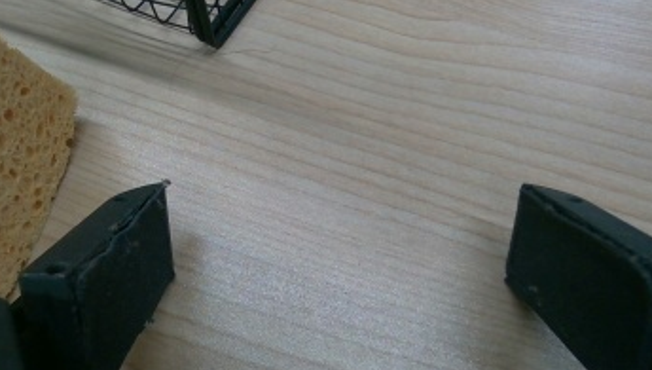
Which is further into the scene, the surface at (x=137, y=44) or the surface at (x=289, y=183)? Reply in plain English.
The surface at (x=137, y=44), I'd say.
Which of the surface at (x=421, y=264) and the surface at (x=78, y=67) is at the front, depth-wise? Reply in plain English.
The surface at (x=421, y=264), by the look of it.
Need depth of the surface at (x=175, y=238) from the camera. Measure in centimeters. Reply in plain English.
Roughly 10.4 centimeters from the viewpoint.
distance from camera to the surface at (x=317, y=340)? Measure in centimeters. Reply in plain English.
I'd say 9.4 centimeters.
